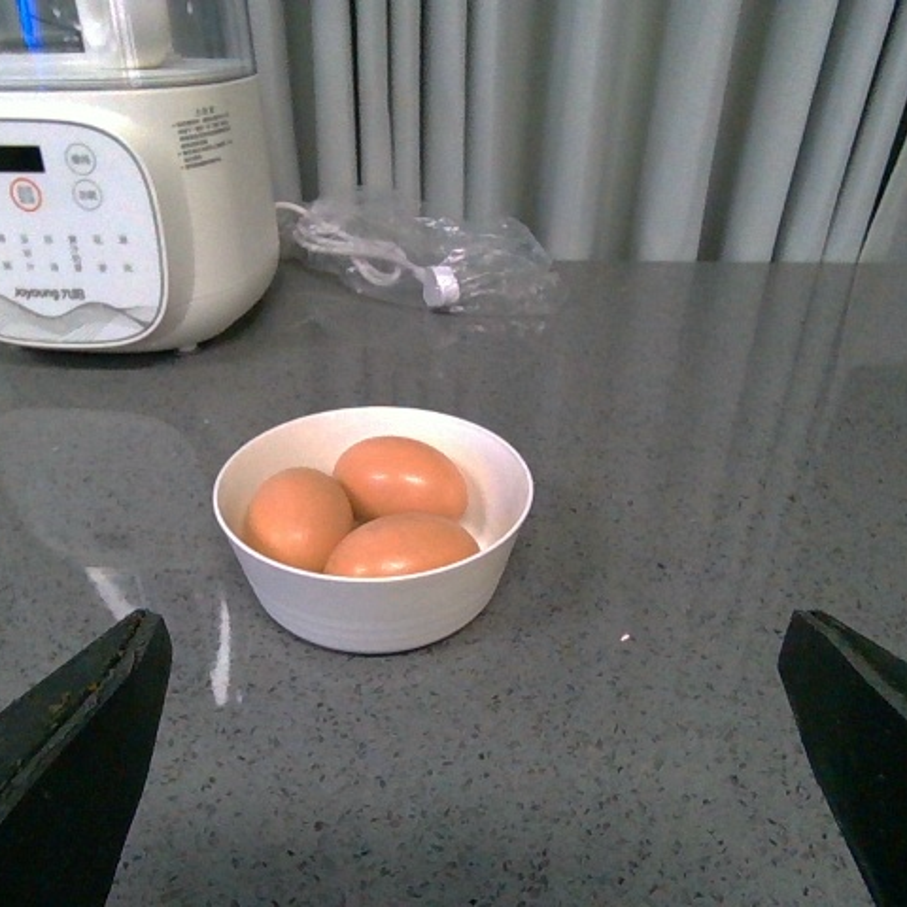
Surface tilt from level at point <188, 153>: 87°
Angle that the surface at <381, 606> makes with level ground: 75°
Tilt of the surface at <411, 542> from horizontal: 12°
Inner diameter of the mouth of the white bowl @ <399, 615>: 4 inches
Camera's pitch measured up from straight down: 60°
